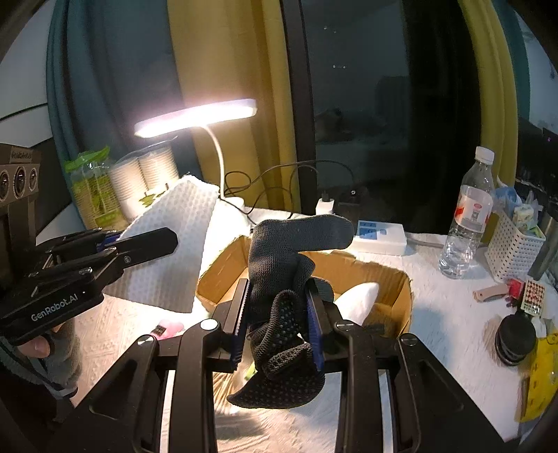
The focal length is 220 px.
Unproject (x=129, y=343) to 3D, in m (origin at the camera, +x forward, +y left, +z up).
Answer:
(0.243, 0.229, -0.181)

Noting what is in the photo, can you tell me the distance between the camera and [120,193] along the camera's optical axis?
343 mm

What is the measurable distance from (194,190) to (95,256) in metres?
0.08

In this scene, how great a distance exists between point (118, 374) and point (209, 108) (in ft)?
0.81

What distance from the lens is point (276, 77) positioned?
16.49 inches

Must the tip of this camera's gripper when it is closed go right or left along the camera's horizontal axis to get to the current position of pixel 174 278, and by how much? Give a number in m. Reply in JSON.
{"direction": "left", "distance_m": 0.074}

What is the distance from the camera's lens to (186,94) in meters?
0.44

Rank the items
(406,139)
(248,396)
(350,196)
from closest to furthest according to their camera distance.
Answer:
1. (248,396)
2. (350,196)
3. (406,139)

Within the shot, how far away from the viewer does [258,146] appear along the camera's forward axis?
56.3 centimetres

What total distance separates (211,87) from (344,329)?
1.784ft

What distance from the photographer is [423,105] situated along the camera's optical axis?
51.6 cm

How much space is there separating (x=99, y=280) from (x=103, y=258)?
1.6 centimetres

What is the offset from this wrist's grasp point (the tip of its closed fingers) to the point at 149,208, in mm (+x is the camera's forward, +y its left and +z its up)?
(0, 88, 50)

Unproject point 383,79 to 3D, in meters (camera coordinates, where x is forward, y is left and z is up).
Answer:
(0.523, -0.361, 0.497)

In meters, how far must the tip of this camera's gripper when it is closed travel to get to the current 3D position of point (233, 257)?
0.22

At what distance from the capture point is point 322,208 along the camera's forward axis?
36.5cm

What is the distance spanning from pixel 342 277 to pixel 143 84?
27.03 inches

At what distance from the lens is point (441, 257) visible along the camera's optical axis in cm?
30.0

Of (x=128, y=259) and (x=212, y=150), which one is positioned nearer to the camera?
(x=128, y=259)

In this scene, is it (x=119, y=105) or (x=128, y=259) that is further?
(x=119, y=105)

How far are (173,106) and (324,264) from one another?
0.57 m

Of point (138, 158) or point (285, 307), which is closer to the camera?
point (285, 307)

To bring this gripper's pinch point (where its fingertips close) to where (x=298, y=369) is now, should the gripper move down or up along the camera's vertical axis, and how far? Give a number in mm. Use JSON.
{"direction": "down", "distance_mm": 29}

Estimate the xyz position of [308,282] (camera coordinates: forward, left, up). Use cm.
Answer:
(11.2, -1.8, -2.9)

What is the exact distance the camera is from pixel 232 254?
330 millimetres

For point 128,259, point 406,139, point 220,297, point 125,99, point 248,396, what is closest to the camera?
point 248,396

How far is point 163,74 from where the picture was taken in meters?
0.42
